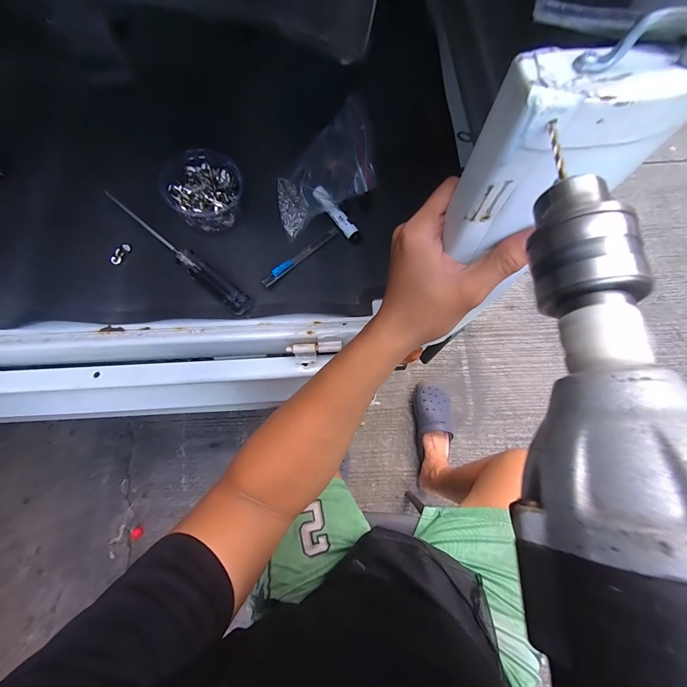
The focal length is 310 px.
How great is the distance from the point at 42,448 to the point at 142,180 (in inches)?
39.44

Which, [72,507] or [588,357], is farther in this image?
[72,507]

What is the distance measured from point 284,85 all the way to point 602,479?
2.081ft

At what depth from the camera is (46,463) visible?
0.964m

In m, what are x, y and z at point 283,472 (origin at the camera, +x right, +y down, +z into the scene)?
(-0.057, 0.122, 0.296)

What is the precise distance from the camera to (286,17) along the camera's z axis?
0.171 metres

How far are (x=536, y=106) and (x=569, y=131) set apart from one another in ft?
0.078

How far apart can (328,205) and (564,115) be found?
1.027 feet

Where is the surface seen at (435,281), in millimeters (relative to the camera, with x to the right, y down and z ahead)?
(66, -45, 226)

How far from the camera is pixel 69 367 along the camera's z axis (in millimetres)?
411

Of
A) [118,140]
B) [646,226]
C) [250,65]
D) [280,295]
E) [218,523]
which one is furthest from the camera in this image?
[646,226]

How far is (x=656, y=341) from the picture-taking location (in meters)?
1.190

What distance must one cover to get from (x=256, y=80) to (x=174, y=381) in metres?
0.473

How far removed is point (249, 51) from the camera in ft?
1.526

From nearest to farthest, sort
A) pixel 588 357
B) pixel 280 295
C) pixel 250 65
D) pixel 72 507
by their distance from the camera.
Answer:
pixel 588 357 → pixel 280 295 → pixel 250 65 → pixel 72 507

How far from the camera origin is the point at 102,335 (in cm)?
37.3

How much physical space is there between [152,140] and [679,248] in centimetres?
188.5

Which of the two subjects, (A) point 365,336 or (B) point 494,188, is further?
(A) point 365,336

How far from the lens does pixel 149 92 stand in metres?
0.426

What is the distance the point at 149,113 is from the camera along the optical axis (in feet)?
1.421

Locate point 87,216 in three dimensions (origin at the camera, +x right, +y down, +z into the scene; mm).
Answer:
(-353, -175, 434)

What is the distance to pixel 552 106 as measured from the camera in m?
0.129

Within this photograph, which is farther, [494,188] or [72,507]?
[72,507]
